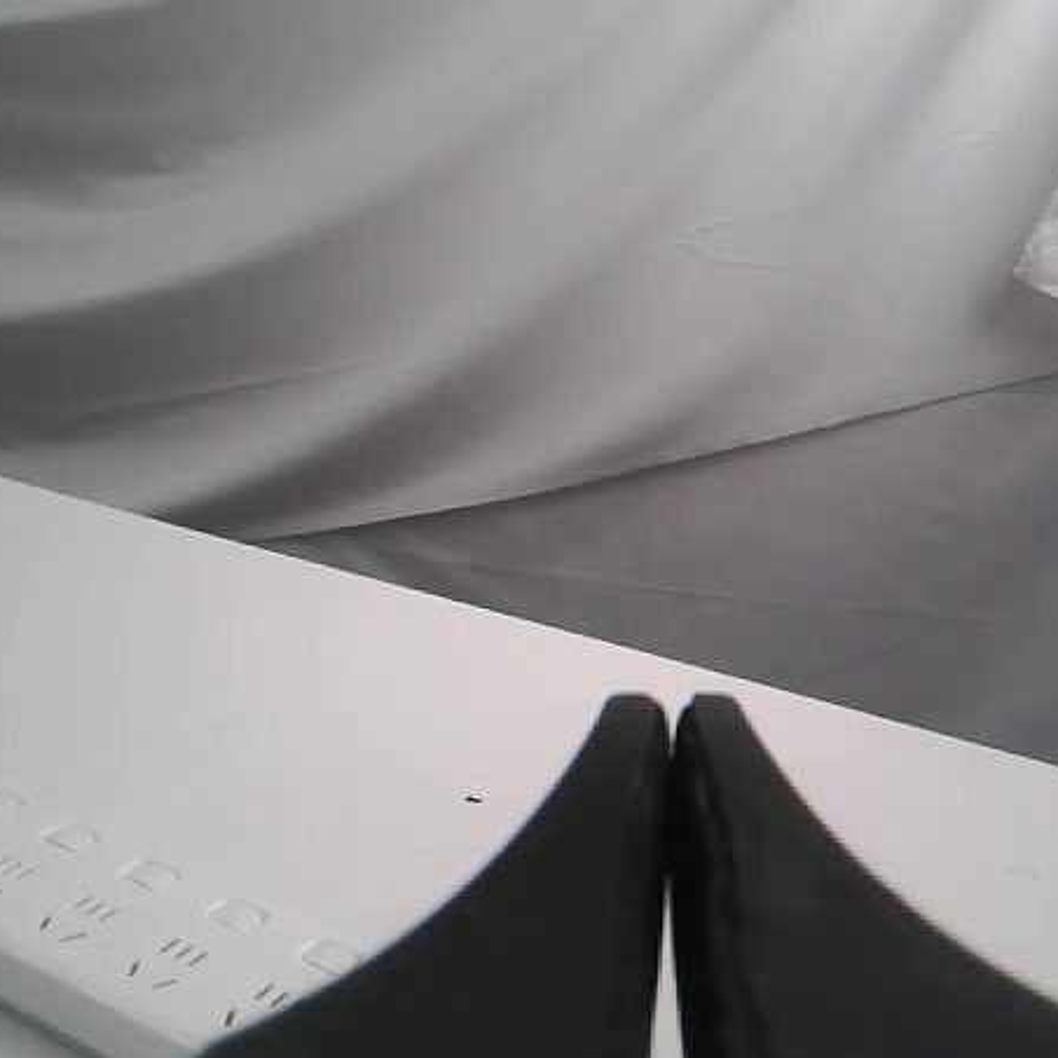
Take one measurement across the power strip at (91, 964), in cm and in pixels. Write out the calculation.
True span: about 7.6 cm
Edges: (59, 1032), (146, 850)
Span in pixels = sqrt((146 - 59)^2 + (1032 - 850)^2) = 202 px
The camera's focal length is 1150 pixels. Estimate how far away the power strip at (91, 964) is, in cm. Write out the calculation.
Depth = focal length * true span / span in pixels = 1150 * 7.6 / 202 = 43.3 cm
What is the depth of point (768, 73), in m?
1.133
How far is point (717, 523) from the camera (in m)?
1.284
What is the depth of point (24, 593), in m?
0.730
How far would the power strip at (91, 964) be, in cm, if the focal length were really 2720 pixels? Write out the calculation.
Depth = focal length * true span / span in pixels = 2720 * 7.6 / 202 = 102.3 cm
